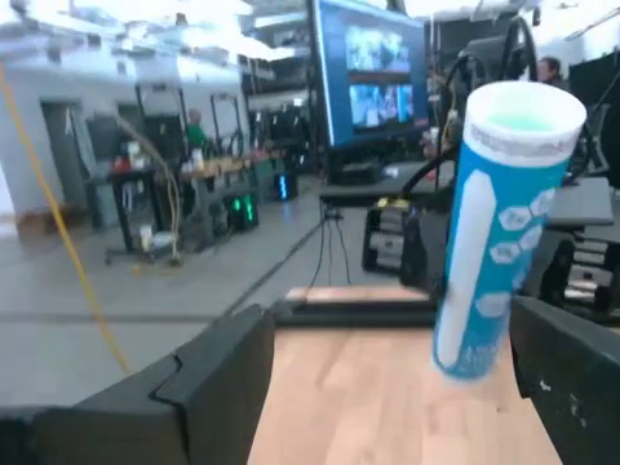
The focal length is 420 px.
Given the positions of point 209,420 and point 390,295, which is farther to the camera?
point 390,295

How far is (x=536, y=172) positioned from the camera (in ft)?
0.554

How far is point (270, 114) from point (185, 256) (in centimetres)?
239.1

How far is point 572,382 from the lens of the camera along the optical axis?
0.074 m

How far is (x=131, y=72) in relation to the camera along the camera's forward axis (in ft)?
18.414

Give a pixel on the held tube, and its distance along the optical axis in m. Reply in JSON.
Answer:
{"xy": [500, 221], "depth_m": 0.190}

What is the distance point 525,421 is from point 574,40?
231.59 inches

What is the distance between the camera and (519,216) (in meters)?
0.186

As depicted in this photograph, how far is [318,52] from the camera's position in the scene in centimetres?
111.5

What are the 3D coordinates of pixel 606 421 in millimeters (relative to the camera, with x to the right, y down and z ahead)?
(50, 32, 65)

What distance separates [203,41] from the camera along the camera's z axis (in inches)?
220.50

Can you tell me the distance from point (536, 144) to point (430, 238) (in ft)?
0.453

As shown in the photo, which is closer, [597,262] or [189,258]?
[597,262]

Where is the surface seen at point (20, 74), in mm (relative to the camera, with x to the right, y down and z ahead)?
(-3529, -1936, 5446)

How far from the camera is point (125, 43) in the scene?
554.0 cm

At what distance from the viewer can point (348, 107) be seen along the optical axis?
4.043 feet

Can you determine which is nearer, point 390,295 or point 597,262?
point 597,262
